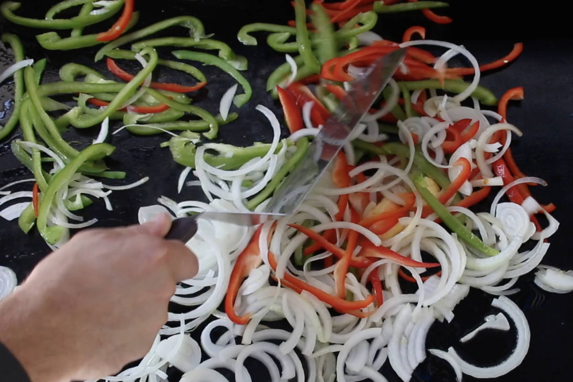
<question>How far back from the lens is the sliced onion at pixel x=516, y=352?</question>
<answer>0.539 meters</answer>
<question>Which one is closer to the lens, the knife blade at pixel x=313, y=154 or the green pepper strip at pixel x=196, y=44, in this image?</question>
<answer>The knife blade</answer>
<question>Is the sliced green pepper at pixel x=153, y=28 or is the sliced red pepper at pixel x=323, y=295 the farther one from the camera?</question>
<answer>The sliced green pepper</answer>
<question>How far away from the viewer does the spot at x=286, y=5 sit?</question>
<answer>0.647 meters</answer>
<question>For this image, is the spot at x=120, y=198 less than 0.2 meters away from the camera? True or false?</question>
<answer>False</answer>
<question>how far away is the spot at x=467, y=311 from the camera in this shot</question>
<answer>0.551 meters</answer>
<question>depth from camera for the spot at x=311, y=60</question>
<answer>0.606 meters</answer>
